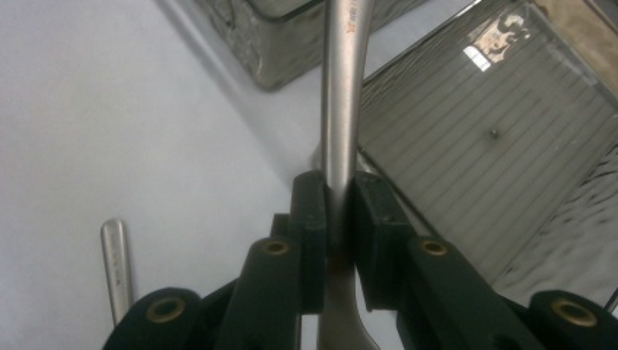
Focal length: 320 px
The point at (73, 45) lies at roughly 21.0 centimetres from the camera.
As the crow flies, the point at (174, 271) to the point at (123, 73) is 13.6 centimetres.
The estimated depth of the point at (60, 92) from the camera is 20.2 centimetres.
